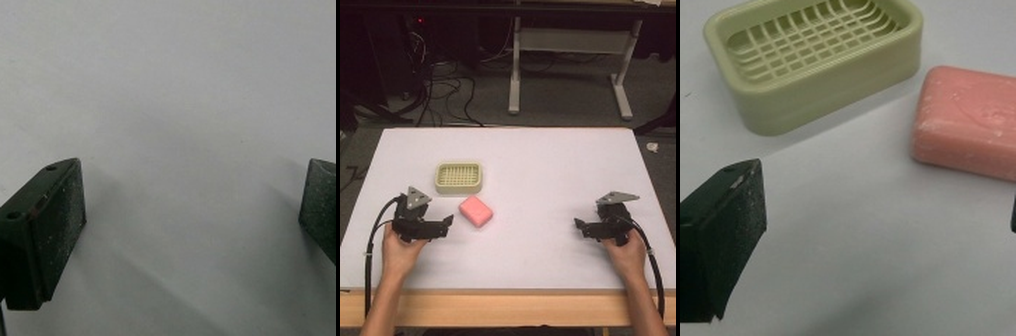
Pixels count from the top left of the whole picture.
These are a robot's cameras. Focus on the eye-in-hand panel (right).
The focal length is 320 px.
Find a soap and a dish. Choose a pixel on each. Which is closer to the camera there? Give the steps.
Soap: pixel (994, 120), depth: about 15.1 cm
Dish: pixel (814, 51), depth: about 19.9 cm
Depths: 15.1 < 19.9
Answer: soap
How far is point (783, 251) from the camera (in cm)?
15.0
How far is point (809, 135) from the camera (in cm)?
18.6
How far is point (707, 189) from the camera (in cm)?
7.5
